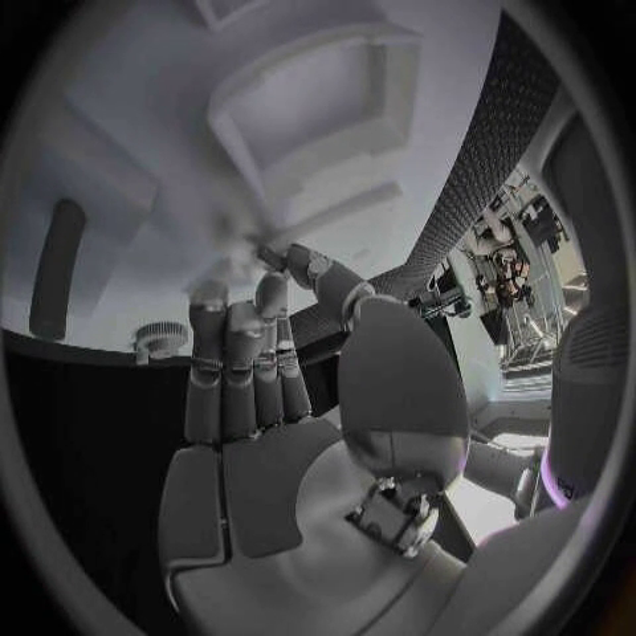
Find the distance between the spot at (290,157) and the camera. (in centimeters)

6.8 centimeters or so.

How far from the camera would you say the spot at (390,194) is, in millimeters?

105 millimeters or so.

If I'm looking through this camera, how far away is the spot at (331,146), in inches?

Maybe 2.5 inches.

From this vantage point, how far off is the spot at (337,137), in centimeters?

That's 6.3 centimeters.

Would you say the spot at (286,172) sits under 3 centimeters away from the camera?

No.

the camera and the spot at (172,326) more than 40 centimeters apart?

No.

